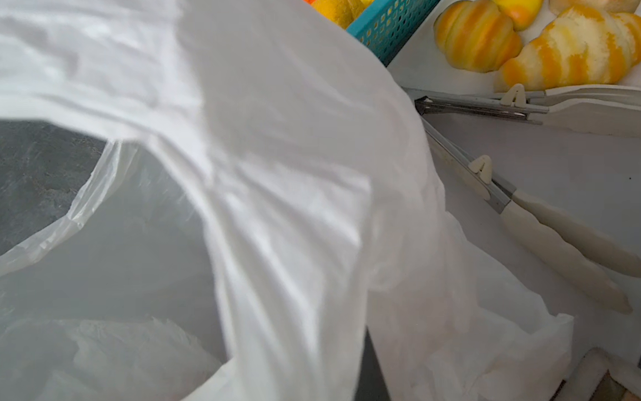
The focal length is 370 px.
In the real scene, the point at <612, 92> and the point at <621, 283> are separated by 14.4 cm, point to point.
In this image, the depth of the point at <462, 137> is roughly 32.6 cm.
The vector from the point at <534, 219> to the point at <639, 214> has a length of 9.0 cm.
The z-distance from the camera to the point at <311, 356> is 7.2 cm.
